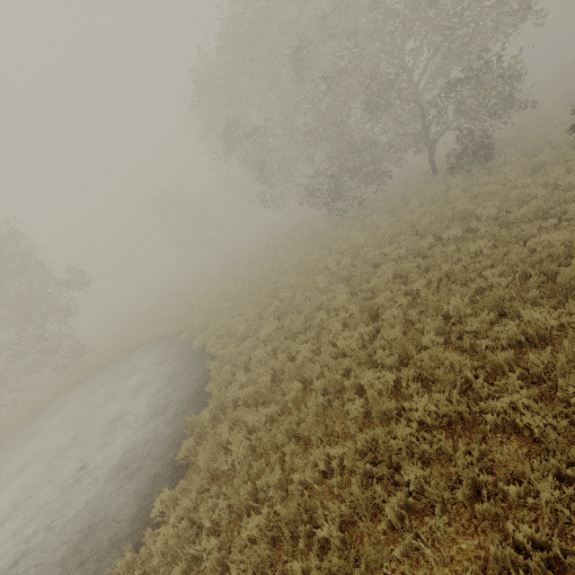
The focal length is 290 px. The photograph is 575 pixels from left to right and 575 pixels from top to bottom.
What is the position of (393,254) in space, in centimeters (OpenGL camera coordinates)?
(411, 127, -1111)

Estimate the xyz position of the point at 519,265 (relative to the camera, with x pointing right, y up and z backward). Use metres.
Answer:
(5.82, 0.55, -7.20)

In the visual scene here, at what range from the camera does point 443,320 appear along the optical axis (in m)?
7.24

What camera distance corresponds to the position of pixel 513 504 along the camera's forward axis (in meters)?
3.65

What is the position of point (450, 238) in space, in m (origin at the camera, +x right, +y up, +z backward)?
(5.94, 1.78, -10.48)

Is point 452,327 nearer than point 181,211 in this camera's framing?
Yes

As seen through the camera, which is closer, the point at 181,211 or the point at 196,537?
the point at 196,537

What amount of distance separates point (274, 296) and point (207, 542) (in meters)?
10.4

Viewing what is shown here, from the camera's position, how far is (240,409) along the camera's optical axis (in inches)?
272

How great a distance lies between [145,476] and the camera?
764 cm

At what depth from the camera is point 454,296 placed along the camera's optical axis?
6.77 m

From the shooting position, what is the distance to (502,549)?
3133mm

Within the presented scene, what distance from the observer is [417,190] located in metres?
18.3

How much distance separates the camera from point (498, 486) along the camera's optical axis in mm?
3830

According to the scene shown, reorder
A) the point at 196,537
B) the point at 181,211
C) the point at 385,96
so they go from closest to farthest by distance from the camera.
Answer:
the point at 196,537 → the point at 385,96 → the point at 181,211

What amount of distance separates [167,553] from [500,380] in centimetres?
661

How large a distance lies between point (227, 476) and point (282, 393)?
2.26 m

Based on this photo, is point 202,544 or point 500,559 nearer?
point 500,559

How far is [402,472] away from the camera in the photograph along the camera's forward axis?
436cm

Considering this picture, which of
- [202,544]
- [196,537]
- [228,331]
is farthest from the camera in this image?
[228,331]

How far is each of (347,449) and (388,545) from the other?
4.45 feet

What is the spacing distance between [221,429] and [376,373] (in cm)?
404
